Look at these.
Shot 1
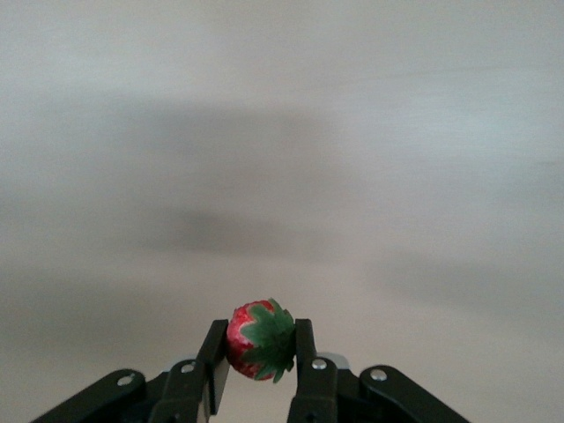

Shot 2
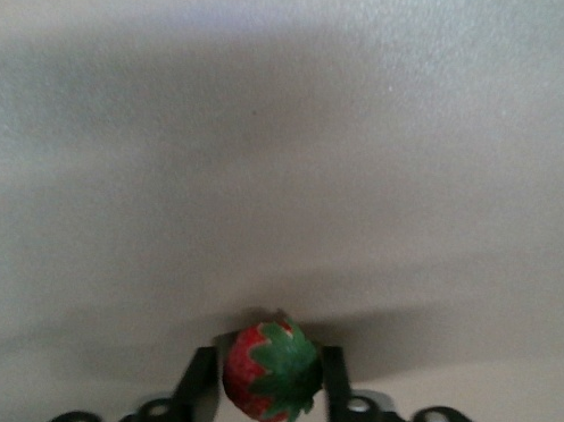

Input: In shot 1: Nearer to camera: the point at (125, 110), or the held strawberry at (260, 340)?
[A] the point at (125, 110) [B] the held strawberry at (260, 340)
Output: [B] the held strawberry at (260, 340)
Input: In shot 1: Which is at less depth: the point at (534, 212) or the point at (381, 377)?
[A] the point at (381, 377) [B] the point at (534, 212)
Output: [A] the point at (381, 377)
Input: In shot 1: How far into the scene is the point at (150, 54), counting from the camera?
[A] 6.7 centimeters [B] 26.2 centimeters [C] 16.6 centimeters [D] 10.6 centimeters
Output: [B] 26.2 centimeters
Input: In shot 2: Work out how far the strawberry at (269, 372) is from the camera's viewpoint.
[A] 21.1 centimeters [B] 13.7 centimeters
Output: [B] 13.7 centimeters
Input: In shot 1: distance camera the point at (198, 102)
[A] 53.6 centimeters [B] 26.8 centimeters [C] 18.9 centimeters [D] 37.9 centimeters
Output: [B] 26.8 centimeters
